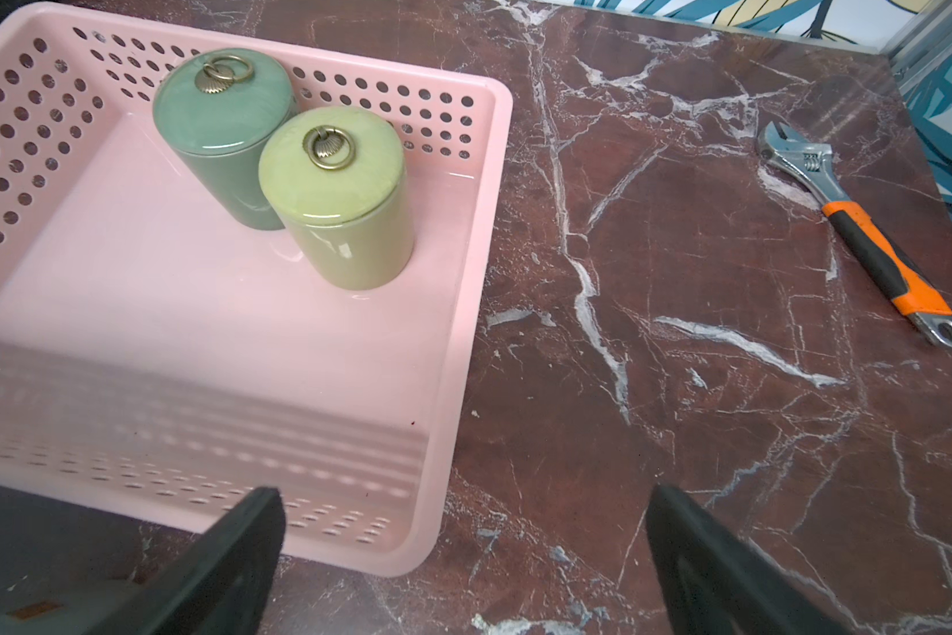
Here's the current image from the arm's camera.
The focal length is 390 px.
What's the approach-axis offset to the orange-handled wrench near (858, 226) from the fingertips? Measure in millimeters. approx. 231 mm
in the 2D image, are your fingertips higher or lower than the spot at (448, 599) higher
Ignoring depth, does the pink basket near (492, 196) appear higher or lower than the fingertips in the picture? higher
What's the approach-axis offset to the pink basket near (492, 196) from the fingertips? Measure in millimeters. approx. 151 mm
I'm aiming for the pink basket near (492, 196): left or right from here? right
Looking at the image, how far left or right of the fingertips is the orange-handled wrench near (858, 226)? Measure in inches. right: 12.1 in
